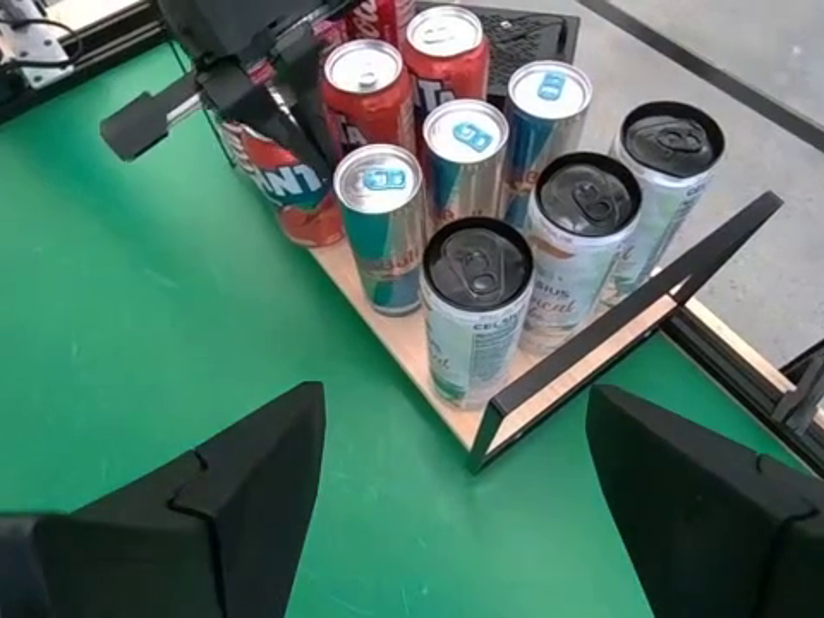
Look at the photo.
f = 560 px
If you scatter-plot the objects' pixel coordinates on matplotlib's default y-up axes without inverting them, which of the red canned beverage at [368, 79] or the black-topped can at [478, 256] is plotted lower?
Answer: the red canned beverage
If the image is revealed gradually from the bottom up, which of the red canned beverage at [368, 79] or the black-topped can at [478, 256] appears last?
Answer: the red canned beverage
